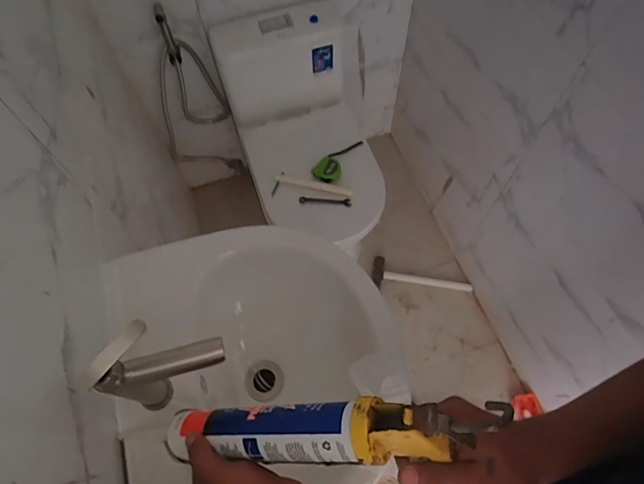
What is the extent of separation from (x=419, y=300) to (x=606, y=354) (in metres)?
0.699

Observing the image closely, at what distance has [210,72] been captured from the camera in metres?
1.389

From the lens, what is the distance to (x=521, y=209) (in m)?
1.117

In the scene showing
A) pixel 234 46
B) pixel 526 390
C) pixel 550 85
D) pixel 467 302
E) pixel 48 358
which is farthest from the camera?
pixel 467 302

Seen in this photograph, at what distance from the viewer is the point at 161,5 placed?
1141 mm

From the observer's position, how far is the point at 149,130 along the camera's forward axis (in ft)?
4.804

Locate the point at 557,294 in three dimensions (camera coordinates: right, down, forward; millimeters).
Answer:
(573, 127, 1047)

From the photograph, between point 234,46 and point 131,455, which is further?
point 234,46

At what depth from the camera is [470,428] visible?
0.327 metres

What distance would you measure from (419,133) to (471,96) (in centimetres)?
36.9

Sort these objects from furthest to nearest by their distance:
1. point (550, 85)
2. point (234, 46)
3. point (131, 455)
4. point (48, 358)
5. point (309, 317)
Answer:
point (234, 46)
point (550, 85)
point (309, 317)
point (131, 455)
point (48, 358)

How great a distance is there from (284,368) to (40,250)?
0.389 m

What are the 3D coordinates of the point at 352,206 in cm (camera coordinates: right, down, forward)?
(8.6, -10.0, 120.3)

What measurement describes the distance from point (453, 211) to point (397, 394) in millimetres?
1144

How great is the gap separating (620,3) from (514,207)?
0.601 metres

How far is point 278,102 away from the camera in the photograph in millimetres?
1379

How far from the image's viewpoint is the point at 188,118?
59.52 inches

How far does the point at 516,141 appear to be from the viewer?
1083 millimetres

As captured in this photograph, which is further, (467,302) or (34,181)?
(467,302)

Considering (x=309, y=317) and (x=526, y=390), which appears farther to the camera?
(x=526, y=390)

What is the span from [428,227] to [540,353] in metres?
0.679

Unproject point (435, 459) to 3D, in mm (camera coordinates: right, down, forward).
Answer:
(96, 182, 362)

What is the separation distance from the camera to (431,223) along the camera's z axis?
5.798ft
